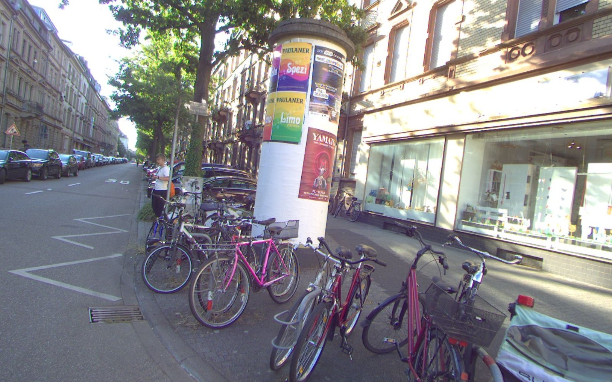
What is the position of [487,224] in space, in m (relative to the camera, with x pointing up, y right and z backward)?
(-0.85, 4.85, -9.93)

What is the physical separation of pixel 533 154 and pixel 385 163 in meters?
5.20

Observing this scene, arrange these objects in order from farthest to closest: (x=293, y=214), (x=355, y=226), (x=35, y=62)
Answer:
1. (x=35, y=62)
2. (x=355, y=226)
3. (x=293, y=214)

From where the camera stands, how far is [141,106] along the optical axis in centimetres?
3050

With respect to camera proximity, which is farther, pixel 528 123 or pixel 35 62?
pixel 35 62

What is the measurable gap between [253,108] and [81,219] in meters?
25.2

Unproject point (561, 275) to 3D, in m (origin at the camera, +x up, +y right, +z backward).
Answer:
(-1.72, 5.42, -7.87)

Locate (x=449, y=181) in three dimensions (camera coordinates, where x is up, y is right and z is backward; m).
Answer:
(0.25, 4.25, -11.01)

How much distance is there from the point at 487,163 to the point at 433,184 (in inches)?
71.9

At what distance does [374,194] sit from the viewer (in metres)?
15.0

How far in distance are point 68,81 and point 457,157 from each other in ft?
202

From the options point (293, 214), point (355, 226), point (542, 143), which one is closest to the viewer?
point (293, 214)

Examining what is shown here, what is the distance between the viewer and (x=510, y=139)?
9.77 m

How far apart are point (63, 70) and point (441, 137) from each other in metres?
56.4

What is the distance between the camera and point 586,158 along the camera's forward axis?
12.8 metres

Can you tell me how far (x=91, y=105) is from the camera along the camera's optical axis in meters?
79.8

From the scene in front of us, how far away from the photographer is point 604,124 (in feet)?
27.1

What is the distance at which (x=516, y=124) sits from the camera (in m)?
8.99

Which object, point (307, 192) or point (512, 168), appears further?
point (512, 168)

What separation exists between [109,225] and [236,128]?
98.9 ft

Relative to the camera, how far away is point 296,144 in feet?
21.1

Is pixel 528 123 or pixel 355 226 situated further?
pixel 355 226

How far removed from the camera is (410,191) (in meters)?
13.2
